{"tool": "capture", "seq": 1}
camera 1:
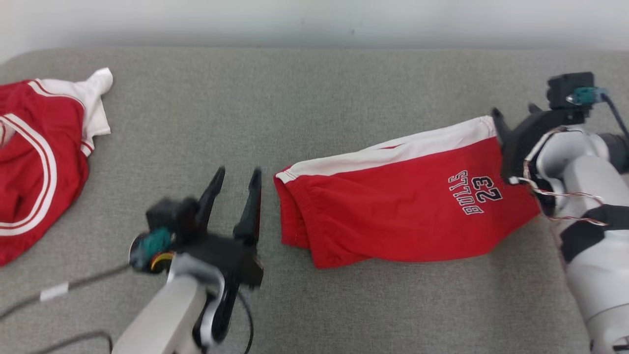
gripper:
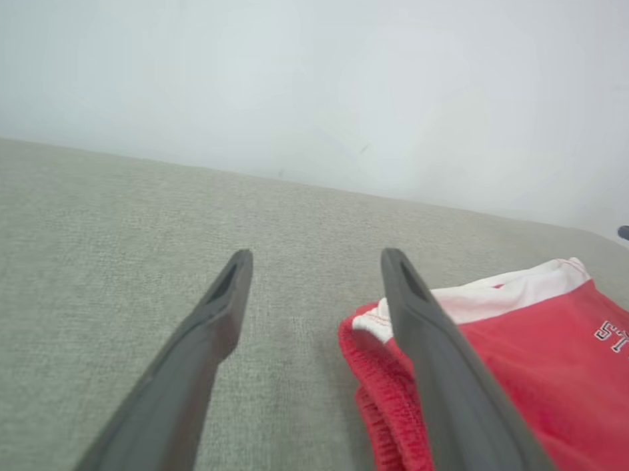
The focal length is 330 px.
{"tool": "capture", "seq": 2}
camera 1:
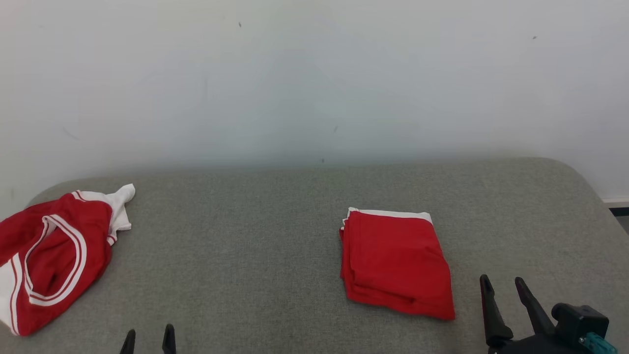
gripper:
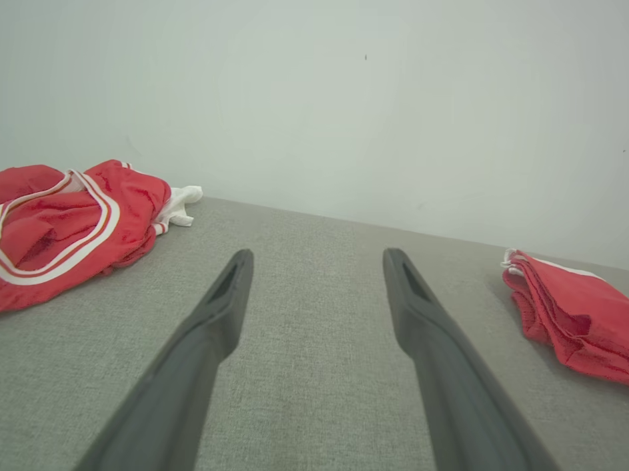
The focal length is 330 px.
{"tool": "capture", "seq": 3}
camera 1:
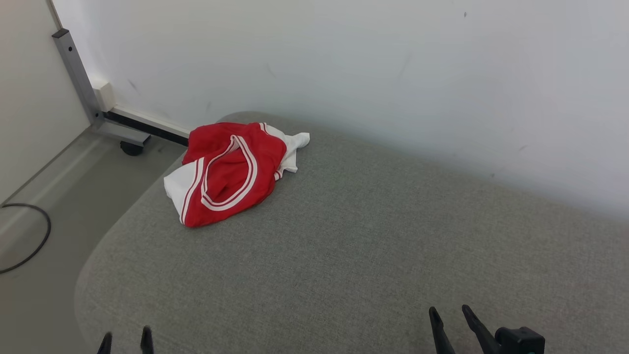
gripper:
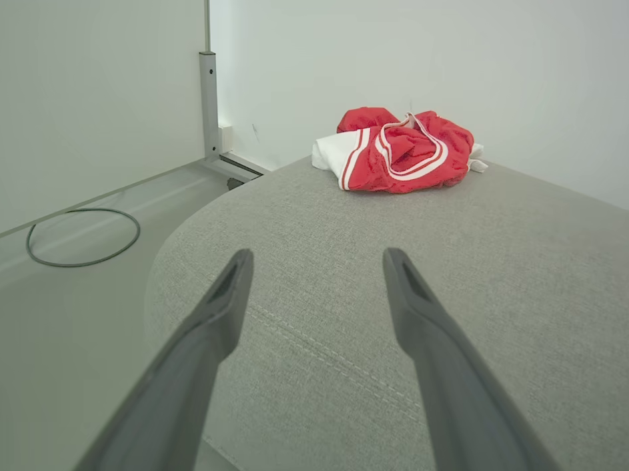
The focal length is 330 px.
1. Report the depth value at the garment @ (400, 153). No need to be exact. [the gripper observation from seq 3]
approximately 39 cm
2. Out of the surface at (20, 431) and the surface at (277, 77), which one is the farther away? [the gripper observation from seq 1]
the surface at (277, 77)
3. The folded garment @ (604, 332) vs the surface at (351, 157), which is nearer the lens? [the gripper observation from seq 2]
the folded garment @ (604, 332)
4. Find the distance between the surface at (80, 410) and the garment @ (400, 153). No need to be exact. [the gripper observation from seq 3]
approximately 54 cm
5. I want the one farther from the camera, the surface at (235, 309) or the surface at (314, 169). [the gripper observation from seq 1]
the surface at (314, 169)
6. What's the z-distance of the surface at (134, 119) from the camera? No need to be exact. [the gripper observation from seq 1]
approximately 43 cm
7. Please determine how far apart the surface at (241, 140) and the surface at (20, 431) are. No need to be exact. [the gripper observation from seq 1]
approximately 41 cm
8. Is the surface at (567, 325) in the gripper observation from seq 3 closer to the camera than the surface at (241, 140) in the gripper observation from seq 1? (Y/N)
Y
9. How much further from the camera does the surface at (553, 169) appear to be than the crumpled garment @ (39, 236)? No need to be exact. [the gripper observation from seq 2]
approximately 39 cm
